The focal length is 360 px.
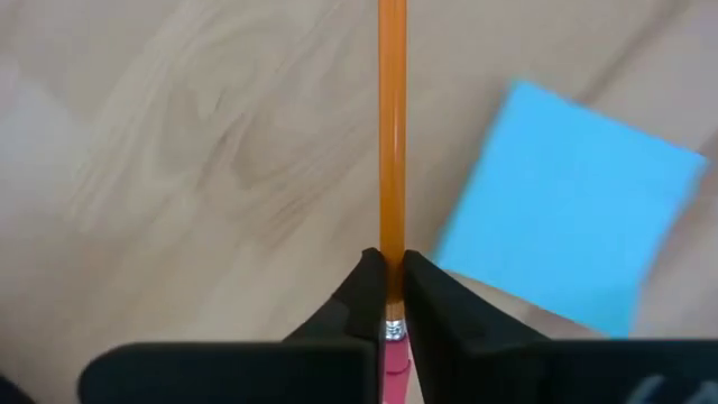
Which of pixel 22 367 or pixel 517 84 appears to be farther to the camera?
pixel 22 367

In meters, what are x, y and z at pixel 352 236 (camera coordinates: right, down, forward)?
(-0.004, 0.013, 0.152)

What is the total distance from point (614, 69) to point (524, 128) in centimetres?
4.3

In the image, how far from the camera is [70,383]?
0.169m

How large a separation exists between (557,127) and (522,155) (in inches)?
0.65

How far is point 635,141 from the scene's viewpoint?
134 mm

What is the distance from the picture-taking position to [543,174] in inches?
5.38

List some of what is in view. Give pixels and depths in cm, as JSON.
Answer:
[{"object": "orange pencil", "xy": [392, 124], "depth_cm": 9.4}]

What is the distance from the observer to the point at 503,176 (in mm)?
137

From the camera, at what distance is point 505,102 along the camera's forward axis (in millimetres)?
141

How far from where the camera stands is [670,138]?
140 mm

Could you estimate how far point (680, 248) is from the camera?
0.146 meters

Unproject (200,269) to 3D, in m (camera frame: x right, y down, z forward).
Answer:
(-0.070, 0.028, 0.158)

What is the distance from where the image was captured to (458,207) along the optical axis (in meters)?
0.148

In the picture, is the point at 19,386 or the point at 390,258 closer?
the point at 390,258

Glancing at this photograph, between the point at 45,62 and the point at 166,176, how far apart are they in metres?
0.066

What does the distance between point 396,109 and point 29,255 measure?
0.177 metres

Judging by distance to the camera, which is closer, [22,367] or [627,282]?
[627,282]
